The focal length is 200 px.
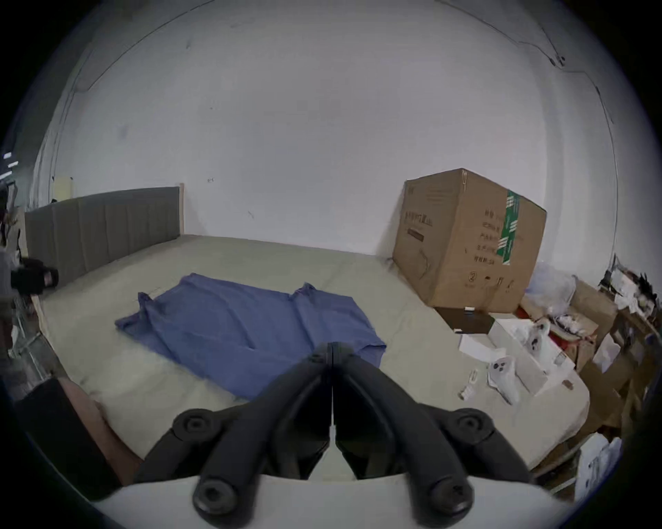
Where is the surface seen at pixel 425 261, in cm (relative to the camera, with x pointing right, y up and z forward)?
(37.8, 1.2, 72.2)

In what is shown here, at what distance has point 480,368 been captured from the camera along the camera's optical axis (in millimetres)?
344

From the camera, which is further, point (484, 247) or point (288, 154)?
point (288, 154)

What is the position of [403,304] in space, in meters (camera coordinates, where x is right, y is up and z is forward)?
(0.252, -0.137, 0.637)

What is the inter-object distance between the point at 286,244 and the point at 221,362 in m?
0.953

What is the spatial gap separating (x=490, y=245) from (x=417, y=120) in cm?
90.7

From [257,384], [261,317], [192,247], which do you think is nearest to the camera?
[257,384]

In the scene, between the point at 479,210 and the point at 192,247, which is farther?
the point at 192,247

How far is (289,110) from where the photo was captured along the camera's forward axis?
3.080ft

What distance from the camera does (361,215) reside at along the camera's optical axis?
45.15 inches

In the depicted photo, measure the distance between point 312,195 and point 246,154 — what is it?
0.516 metres

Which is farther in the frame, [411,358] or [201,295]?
[201,295]

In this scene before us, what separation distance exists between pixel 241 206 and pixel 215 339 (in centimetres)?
101.4

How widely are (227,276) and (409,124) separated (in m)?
1.280

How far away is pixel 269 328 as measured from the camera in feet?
1.417

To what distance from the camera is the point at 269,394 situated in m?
0.063

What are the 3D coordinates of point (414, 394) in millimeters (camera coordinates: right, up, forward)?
(158, -245, 295)

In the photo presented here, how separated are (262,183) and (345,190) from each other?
1.692ft

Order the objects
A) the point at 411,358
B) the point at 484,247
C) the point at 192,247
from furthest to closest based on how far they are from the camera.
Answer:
1. the point at 192,247
2. the point at 484,247
3. the point at 411,358

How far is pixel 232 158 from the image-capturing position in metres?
1.041

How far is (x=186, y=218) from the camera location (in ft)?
3.835

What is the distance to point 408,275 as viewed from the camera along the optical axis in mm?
894

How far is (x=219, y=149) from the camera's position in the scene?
1.016 m
